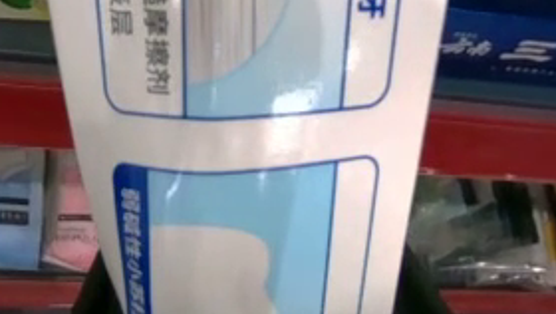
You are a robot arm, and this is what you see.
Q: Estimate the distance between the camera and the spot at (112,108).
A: 59 mm.
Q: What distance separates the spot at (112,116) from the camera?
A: 60 mm.
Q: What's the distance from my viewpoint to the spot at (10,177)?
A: 625 mm.
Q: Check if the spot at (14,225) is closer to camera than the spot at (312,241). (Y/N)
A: N.
